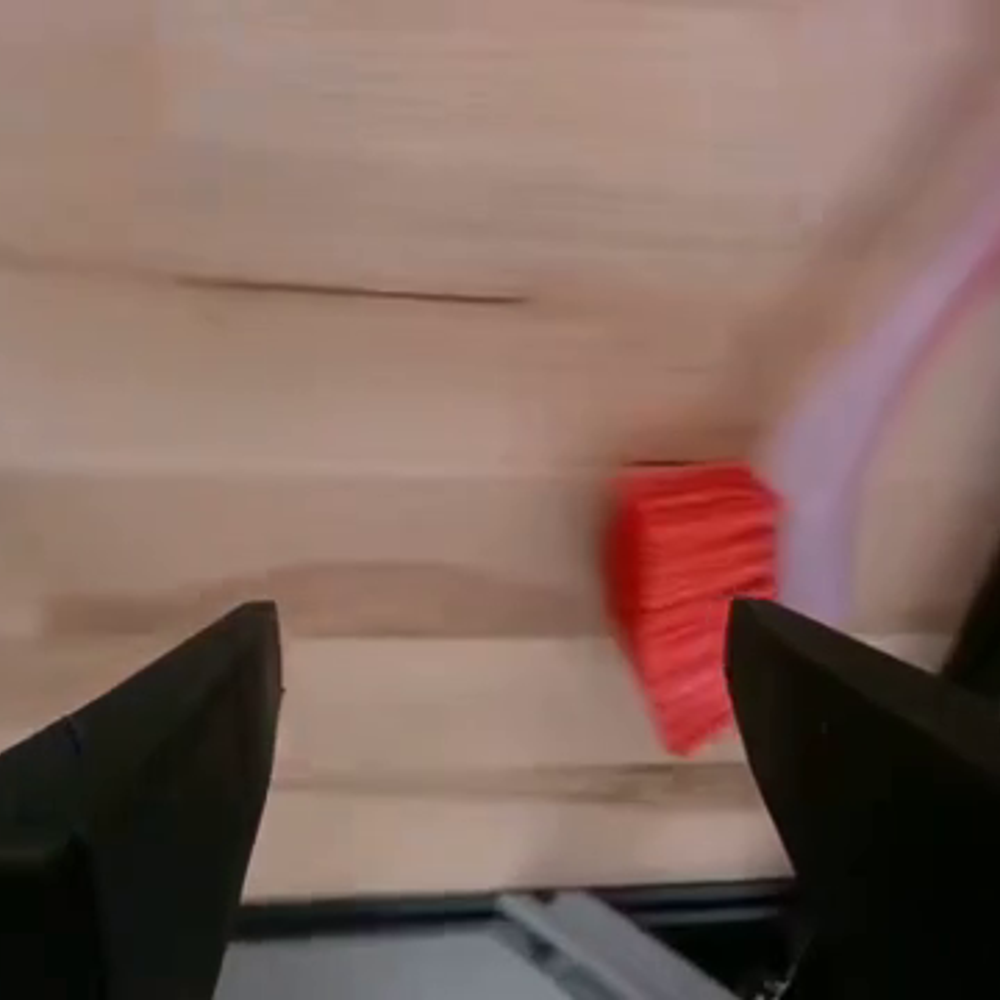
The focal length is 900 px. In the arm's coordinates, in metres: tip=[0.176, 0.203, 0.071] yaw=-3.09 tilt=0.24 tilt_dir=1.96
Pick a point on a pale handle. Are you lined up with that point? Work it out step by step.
Pale handle: at (945, 279)
Spot straight below the gripper: (462, 369)
Error right in the picture: about 0.092 m
Error up in the picture: about 0.017 m
Picture right, in the arm's axes = (cos(yaw), sin(yaw)) = (cos(-3.09), sin(-3.09)) = (-0.999, -0.052)
Picture up, in the arm's axes = (-sin(yaw), cos(yaw)) = (0.052, -0.999)
Move = error right * picture right + error up * picture up = 0.092 * (-0.999, -0.052) + 0.017 * (0.052, -0.999) = (-0.091, -0.022) m
Target = tip + move = (0.176, 0.203) + (-0.091, -0.022) = (0.085, 0.181) m
Length of the move = sqrt((-0.091)^2 + (-0.022)^2) = 0.094 m
Lined up (within 0.02 m)? 0.094 >= 0.02, so no
